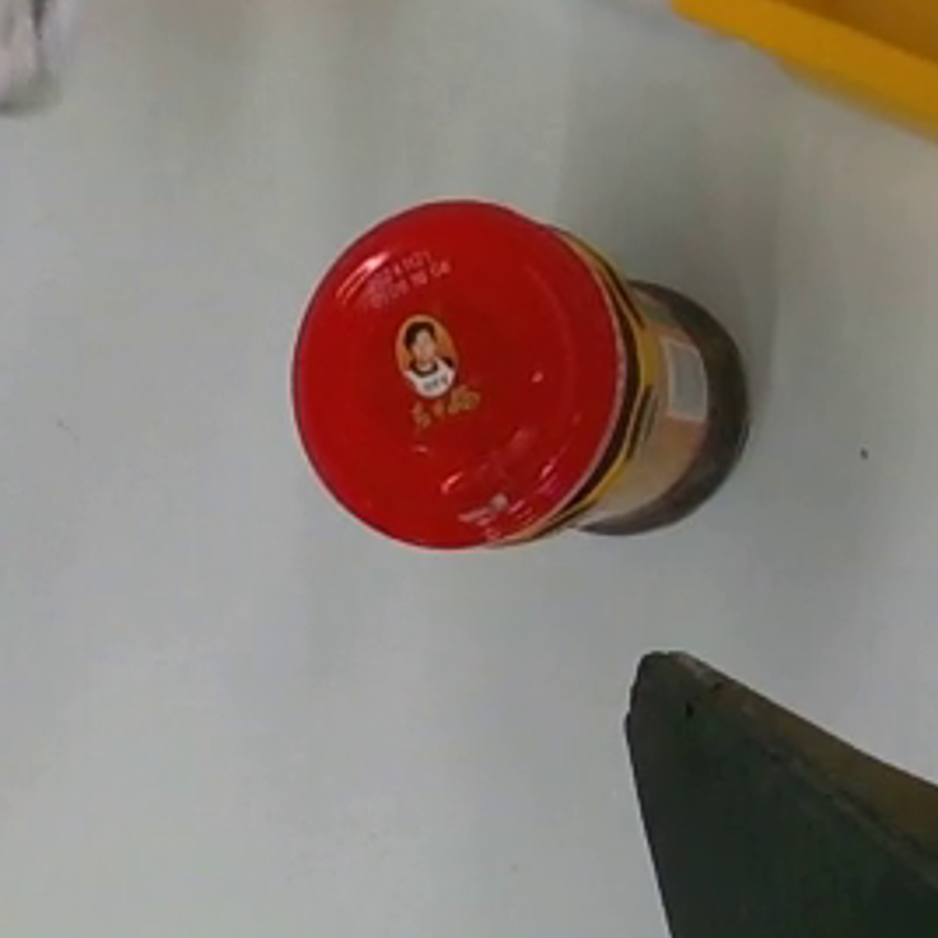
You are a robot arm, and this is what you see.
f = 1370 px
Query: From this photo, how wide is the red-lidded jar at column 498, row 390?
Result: 5.9 cm
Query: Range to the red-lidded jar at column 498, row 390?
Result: 25.1 cm
